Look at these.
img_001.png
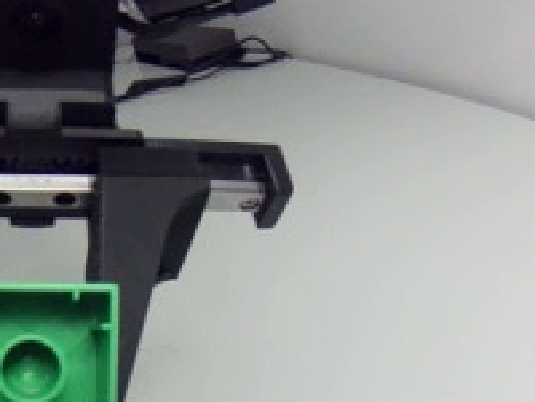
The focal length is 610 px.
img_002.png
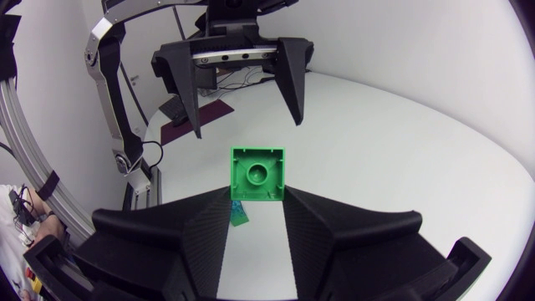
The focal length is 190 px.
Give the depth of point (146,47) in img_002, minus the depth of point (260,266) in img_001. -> 1595mm.
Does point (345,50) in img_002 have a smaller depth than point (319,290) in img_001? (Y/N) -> N.
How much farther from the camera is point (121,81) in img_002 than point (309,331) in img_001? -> 1679mm.
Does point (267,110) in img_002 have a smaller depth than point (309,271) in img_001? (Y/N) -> N.
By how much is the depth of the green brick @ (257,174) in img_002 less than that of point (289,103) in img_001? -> 781mm.
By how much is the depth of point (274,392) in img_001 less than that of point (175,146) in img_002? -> 278mm.
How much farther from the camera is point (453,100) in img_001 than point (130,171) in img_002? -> 408mm.
